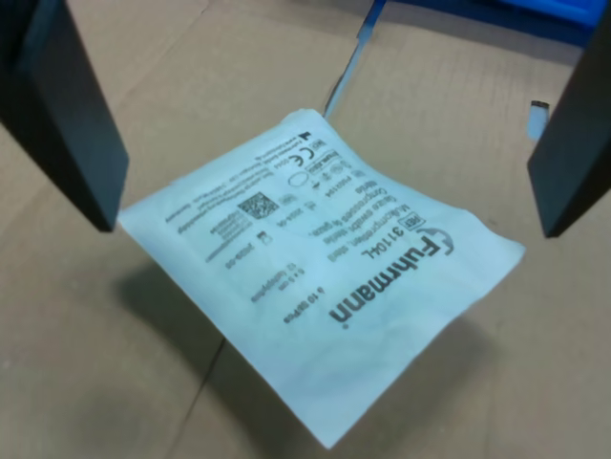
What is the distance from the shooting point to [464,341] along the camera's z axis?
0.171m

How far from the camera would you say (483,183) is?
217 mm

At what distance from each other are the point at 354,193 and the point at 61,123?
0.084 m

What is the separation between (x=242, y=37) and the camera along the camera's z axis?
262 mm

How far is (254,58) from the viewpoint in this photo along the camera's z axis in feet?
0.828

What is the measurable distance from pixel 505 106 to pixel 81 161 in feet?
0.641

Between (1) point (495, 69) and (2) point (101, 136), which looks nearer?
(2) point (101, 136)

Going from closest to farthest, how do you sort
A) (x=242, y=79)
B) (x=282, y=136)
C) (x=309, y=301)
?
(x=309, y=301)
(x=282, y=136)
(x=242, y=79)

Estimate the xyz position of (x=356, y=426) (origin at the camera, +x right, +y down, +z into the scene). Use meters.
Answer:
(0.012, 0.051, 0.151)

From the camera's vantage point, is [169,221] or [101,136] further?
[169,221]

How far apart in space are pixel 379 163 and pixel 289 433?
0.352ft

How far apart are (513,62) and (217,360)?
19.5 cm

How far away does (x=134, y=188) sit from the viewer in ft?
0.649

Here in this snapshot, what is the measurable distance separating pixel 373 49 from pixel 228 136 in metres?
0.088

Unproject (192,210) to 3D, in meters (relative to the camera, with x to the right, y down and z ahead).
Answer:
(-0.030, -0.004, 0.153)

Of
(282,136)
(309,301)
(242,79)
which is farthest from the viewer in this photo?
(242,79)

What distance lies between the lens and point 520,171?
22.3cm

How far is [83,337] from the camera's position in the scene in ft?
0.526

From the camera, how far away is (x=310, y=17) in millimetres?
278

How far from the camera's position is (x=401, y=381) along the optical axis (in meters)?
0.161

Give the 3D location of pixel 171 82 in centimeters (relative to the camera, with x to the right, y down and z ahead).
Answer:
(-5.5, -5.8, 23.6)

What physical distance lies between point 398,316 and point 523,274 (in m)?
0.074
